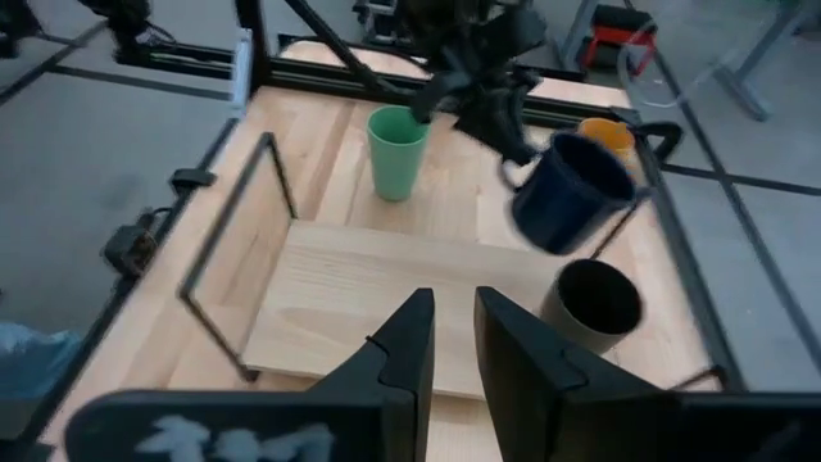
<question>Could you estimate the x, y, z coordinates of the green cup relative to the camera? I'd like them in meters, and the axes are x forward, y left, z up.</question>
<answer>(0.602, 0.020, 0.143)</answer>
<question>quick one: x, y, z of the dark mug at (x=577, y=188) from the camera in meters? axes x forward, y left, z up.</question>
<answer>(0.358, -0.143, 0.039)</answer>
